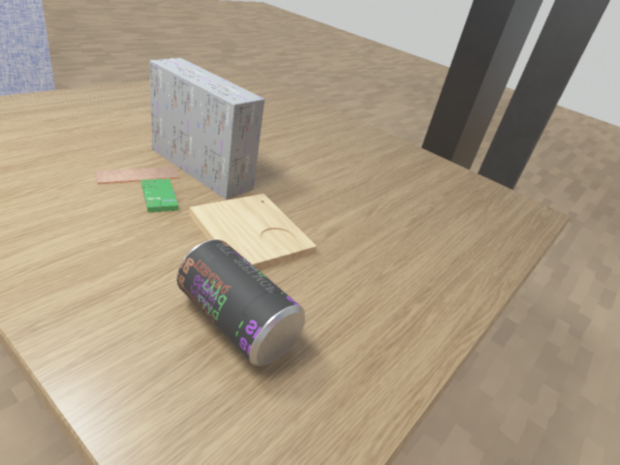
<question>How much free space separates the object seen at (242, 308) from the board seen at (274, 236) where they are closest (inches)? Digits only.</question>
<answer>0.6</answer>
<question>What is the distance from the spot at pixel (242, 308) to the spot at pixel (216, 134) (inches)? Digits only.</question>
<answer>11.6</answer>
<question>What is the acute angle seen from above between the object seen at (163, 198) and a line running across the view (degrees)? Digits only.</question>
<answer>66</answer>
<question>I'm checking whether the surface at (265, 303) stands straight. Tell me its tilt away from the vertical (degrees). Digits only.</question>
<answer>77</answer>
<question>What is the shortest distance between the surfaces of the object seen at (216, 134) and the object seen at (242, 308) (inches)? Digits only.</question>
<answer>6.5</answer>
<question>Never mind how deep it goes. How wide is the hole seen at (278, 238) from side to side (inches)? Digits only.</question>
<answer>1.9</answer>
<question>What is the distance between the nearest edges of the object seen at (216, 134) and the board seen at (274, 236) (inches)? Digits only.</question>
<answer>0.7</answer>
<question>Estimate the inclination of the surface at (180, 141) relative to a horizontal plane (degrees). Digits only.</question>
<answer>90</answer>
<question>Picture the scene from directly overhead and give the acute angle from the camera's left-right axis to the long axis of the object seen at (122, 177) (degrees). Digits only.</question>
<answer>27</answer>
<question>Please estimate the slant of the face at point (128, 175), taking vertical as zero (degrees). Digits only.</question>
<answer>88</answer>
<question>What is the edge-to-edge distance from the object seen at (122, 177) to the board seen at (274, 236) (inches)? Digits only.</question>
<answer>3.6</answer>
